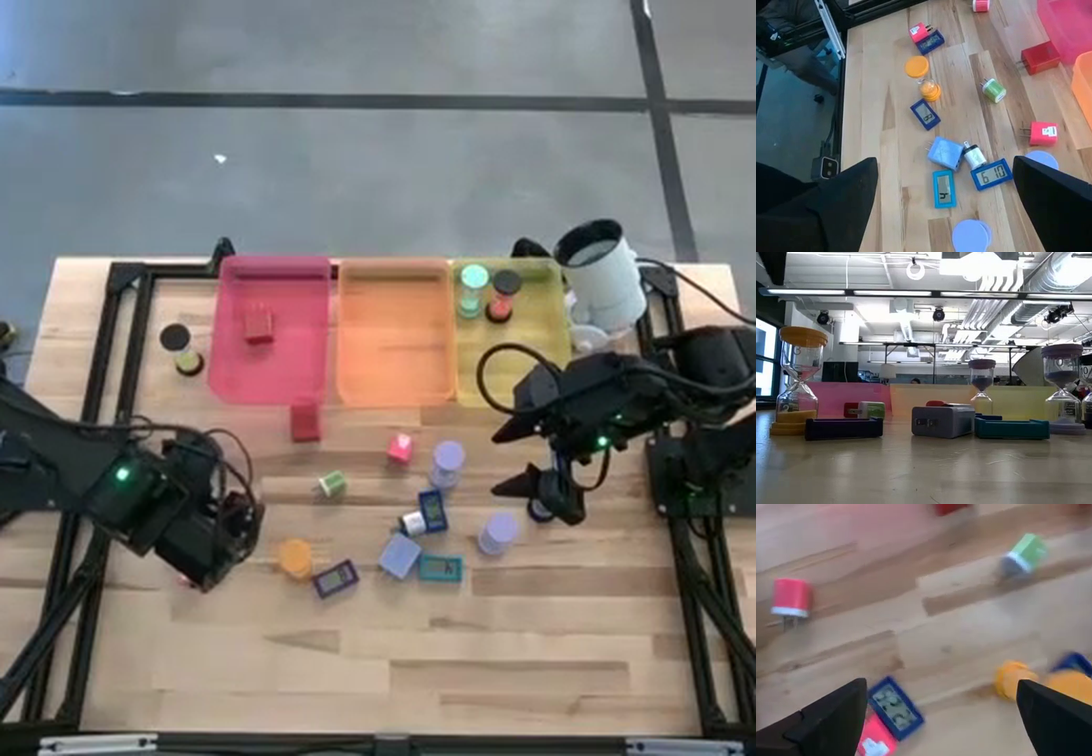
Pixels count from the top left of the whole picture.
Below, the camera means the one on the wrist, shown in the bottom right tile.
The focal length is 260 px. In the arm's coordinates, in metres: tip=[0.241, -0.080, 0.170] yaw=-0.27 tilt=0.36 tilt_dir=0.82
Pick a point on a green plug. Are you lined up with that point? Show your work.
Green plug: at (1023, 555)
Spot straight below the gripper: (900, 661)
Gap right in the image: about 0.116 m
Gap up in the image: about 0.105 m
Image right, in the arm's axes = (cos(yaw), sin(yaw)) = (cos(-0.27), sin(-0.27)) = (0.964, -0.267)
Image up, in the arm's axes = (-sin(yaw), cos(yaw)) = (0.267, 0.964)
Move = gap right * image right + gap up * image up = 0.116 * (0.964, -0.267) + 0.105 * (0.267, 0.964) = (0.140, 0.070) m
Goal = tip + move = (0.241, -0.080) + (0.140, 0.070) = (0.381, -0.010) m
Distance to move = sqrt(0.140^2 + 0.070^2) = 0.157 m
Lined up (within 0.02 m)? 0.157 >= 0.02, so no
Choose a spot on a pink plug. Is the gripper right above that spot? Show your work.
Pink plug: at (792, 597)
Spot straight below the gripper: (900, 661)
Gap right in the image: about -0.104 m
Gap up in the image: about 0.062 m
Image right, in the arm's axes = (cos(yaw), sin(yaw)) = (cos(-0.27), sin(-0.27)) = (0.964, -0.267)
Image up, in the arm's axes = (-sin(yaw), cos(yaw)) = (0.267, 0.964)
Move = gap right * image right + gap up * image up = -0.104 * (0.964, -0.267) + 0.062 * (0.267, 0.964) = (-0.084, 0.088) m
Goal = tip + move = (0.241, -0.080) + (-0.084, 0.088) = (0.157, 0.008) m
Distance to move = sqrt((-0.084)^2 + 0.088^2) = 0.122 m
Lined up (within 0.02 m)? 0.122 >= 0.02, so no
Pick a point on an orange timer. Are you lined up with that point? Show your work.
Orange timer: at (1077, 687)
Spot straight below the gripper: (900, 661)
Gap right in the image: about 0.118 m
Gap up in the image: about -0.013 m
Image right, in the arm's axes = (cos(yaw), sin(yaw)) = (cos(-0.27), sin(-0.27)) = (0.964, -0.267)
Image up, in the arm's axes = (-sin(yaw), cos(yaw)) = (0.267, 0.964)
Move = gap right * image right + gap up * image up = 0.118 * (0.964, -0.267) + (-0.013) * (0.267, 0.964) = (0.110, -0.044) m
Goal = tip + move = (0.241, -0.080) + (0.110, -0.044) = (0.351, -0.124) m
Distance to move = sqrt(0.110^2 + (-0.044)^2) = 0.118 m
Lined up (within 0.02 m)? 0.118 >= 0.02, so no
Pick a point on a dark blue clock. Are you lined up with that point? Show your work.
Dark blue clock: at (896, 709)
Spot straight below the gripper: (900, 661)
Gap right in the image: about -0.006 m
Gap up in the image: about -0.049 m
Image right, in the arm's axes = (cos(yaw), sin(yaw)) = (cos(-0.27), sin(-0.27)) = (0.964, -0.267)
Image up, in the arm's axes = (-sin(yaw), cos(yaw)) = (0.267, 0.964)
Move = gap right * image right + gap up * image up = -0.006 * (0.964, -0.267) + (-0.049) * (0.267, 0.964) = (-0.019, -0.046) m
Goal = tip + move = (0.241, -0.080) + (-0.019, -0.046) = (0.222, -0.126) m
Distance to move = sqrt((-0.019)^2 + (-0.046)^2) = 0.050 m
Lined up (within 0.02 m)? 0.050 >= 0.02, so no
